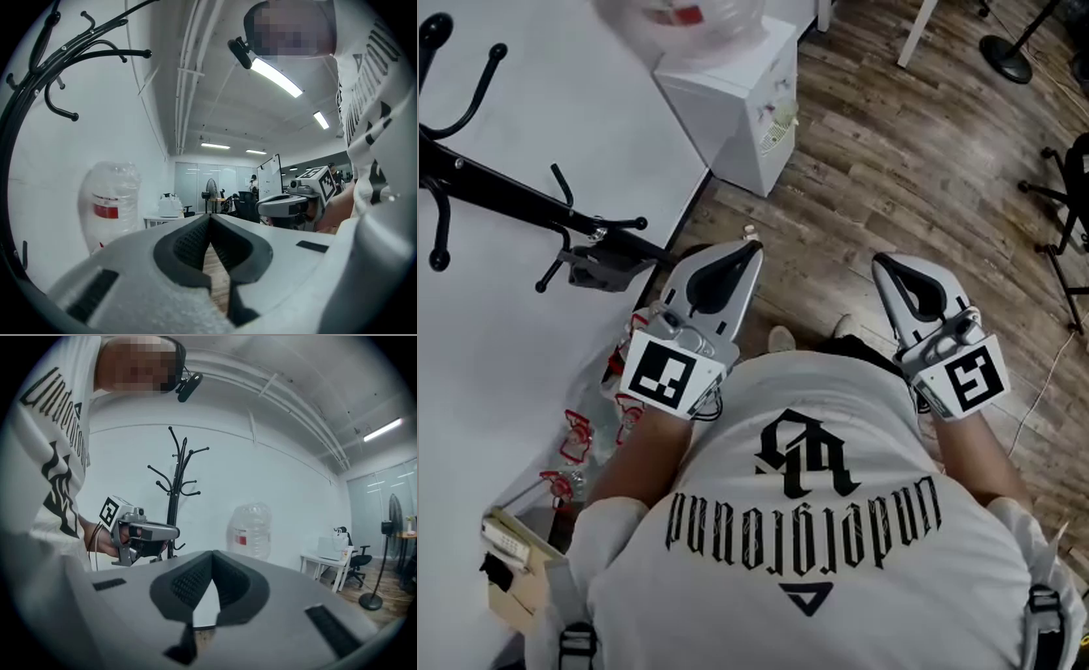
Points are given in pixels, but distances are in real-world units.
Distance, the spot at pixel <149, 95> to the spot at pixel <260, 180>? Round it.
That's roughly 9 feet.

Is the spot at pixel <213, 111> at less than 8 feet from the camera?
no

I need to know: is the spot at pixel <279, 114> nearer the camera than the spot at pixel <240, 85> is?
no

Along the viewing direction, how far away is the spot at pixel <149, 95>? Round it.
3 feet from the camera.

